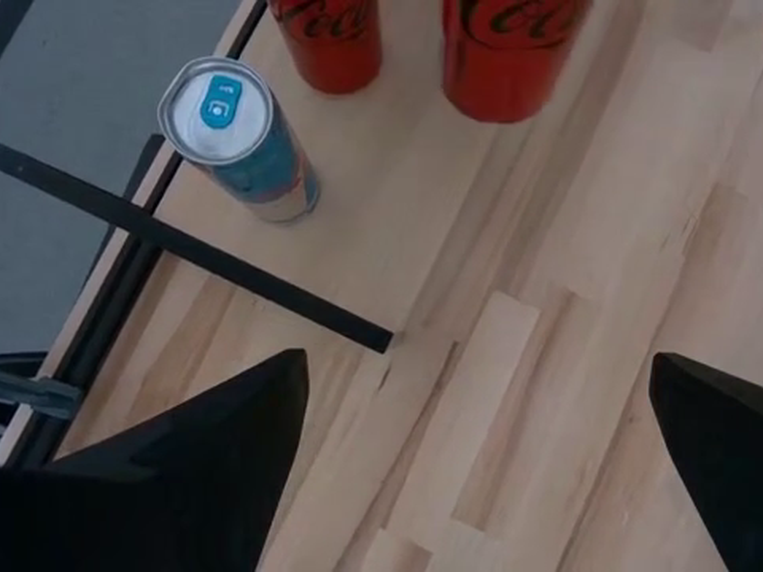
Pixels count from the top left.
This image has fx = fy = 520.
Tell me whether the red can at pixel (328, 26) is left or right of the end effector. left
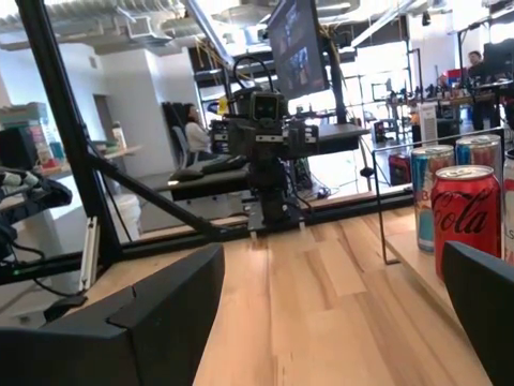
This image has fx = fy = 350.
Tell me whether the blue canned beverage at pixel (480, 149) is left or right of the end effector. right
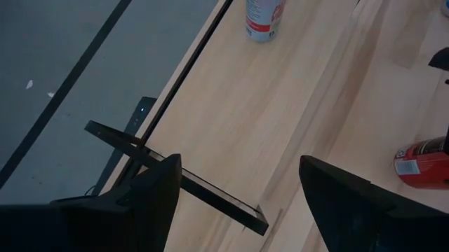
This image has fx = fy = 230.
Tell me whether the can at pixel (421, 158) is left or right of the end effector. right
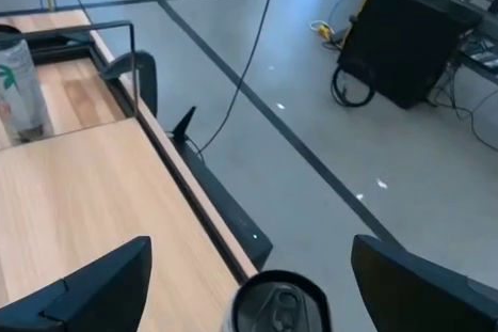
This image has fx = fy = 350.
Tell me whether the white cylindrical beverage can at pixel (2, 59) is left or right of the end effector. left
